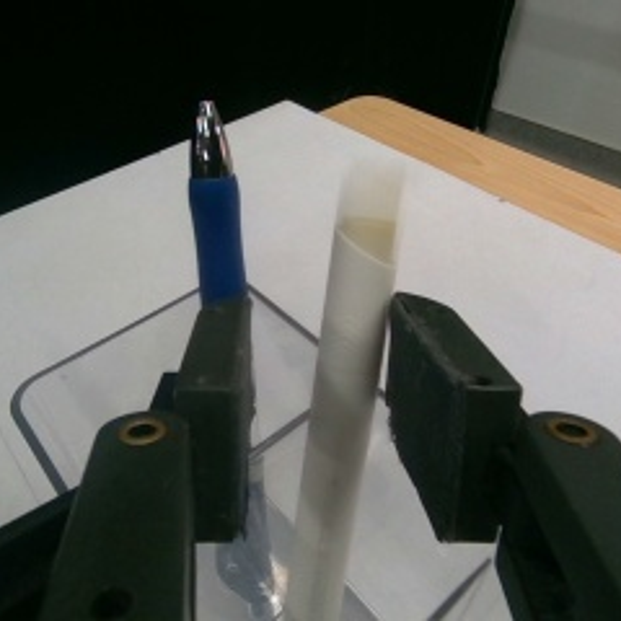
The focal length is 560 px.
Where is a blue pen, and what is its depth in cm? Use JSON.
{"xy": [213, 185], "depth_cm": 12.4}
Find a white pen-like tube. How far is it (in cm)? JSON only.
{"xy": [345, 448], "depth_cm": 9.6}
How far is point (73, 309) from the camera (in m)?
0.287
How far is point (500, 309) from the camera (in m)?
0.274
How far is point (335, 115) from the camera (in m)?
0.480
